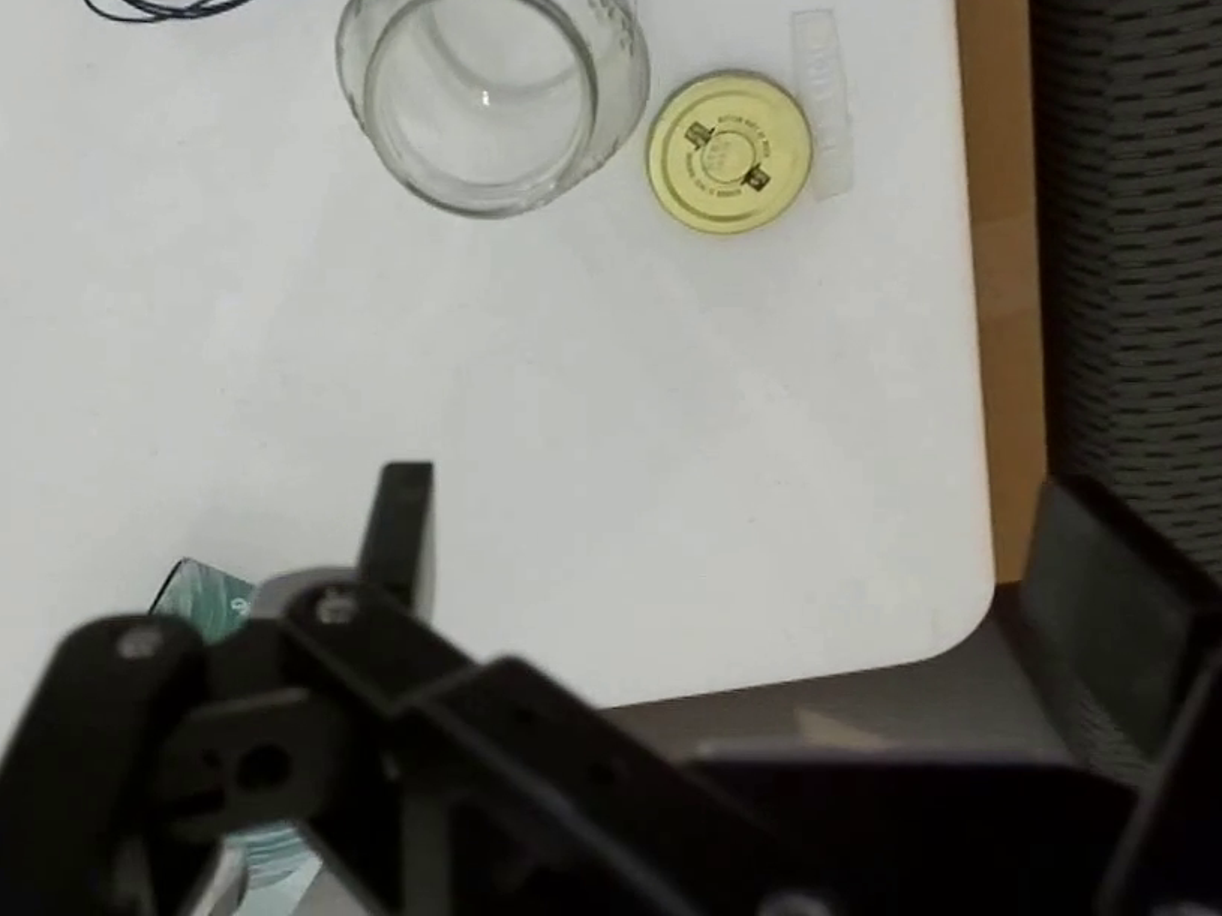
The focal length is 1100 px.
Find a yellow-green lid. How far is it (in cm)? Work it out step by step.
Location: (730, 153)
Edge pixels: (646, 152), (811, 152)
Apparent span = 811 - 646 = 165 px
Physical span ≈ 6.6 cm
Distance = focal length × physical span / apparent span = 1100 × 6.6 / 165 = 44.0 cm
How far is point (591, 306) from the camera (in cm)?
49.0
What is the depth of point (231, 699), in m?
0.109
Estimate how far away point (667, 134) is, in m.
0.448
